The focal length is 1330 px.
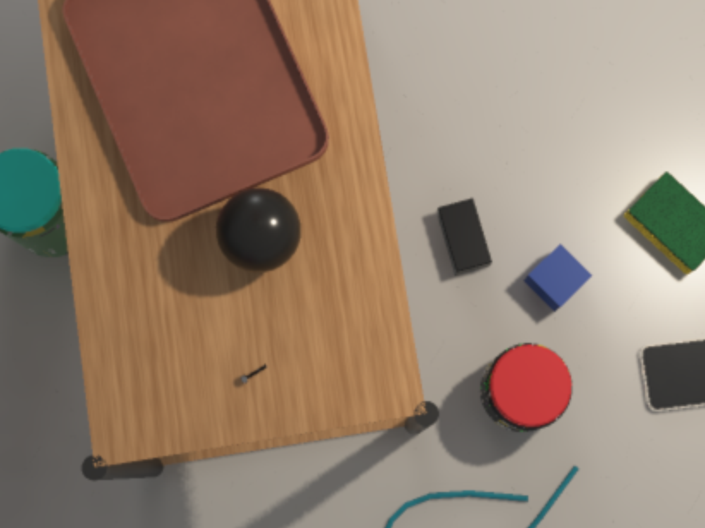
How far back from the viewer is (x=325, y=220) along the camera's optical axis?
110.9 centimetres

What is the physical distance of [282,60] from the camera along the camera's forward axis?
1.126m

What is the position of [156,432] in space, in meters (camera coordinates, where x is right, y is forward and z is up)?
(-0.158, 1.084, -0.136)

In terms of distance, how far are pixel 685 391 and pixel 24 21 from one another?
0.805 meters

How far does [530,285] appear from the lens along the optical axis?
4.542 ft

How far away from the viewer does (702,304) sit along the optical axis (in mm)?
1392

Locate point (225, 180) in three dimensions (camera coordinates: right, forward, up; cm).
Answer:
(-10.6, 111.2, 6.9)

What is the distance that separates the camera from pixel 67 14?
1135 millimetres

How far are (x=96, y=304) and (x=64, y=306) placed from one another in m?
0.313

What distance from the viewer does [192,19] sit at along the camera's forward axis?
113.3cm

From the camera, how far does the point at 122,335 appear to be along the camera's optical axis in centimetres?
109.7

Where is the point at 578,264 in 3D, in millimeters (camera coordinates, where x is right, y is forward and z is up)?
(230, 1353, -1)

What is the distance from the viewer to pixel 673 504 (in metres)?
1.362

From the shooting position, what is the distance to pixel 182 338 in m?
1.095
